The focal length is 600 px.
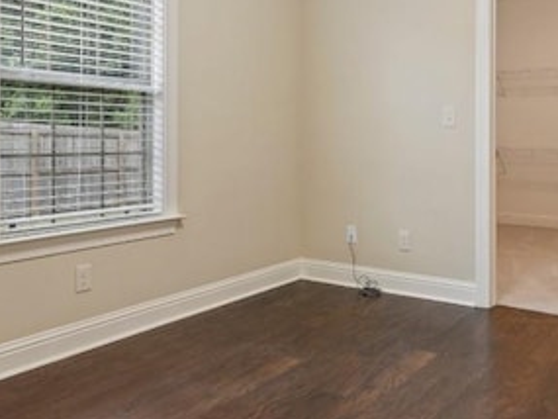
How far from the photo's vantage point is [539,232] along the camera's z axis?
6.04 m

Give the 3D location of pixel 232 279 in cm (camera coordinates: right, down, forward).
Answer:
(-28, 42, 396)

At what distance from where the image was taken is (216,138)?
377 centimetres

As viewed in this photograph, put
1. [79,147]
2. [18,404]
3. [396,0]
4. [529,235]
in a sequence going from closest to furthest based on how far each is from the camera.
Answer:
1. [18,404]
2. [79,147]
3. [396,0]
4. [529,235]

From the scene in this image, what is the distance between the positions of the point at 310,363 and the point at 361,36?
2.20m

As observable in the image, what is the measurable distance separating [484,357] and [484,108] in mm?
1447

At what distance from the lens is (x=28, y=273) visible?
2.95m

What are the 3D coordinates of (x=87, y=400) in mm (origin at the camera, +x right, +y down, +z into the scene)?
(-742, 739, 2642)

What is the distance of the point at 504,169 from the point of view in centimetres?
657

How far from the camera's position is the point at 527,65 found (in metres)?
6.16

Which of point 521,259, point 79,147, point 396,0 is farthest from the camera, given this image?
point 521,259

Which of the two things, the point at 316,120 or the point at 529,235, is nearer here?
the point at 316,120

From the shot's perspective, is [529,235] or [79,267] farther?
[529,235]

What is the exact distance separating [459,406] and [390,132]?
77.8 inches

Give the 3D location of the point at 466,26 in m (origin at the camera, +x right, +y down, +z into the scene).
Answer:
(1.15, -1.12, 3.47)

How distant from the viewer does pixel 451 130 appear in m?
3.62

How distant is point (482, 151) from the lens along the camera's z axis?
3.49m

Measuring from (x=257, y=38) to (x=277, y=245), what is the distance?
1.43 meters

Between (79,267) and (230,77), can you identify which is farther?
(230,77)

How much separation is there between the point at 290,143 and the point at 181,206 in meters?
1.05

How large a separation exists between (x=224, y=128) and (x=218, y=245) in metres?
0.73

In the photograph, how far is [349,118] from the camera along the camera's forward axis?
410cm

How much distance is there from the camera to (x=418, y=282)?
3.89m
